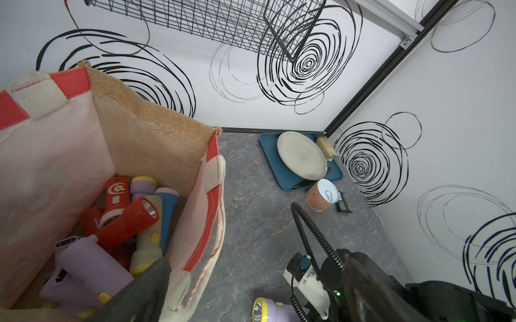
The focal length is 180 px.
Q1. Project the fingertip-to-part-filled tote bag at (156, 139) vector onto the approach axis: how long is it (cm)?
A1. 18.7 cm forward.

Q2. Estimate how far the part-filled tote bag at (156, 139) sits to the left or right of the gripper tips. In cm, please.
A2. Approximately 14.6 cm to the left.

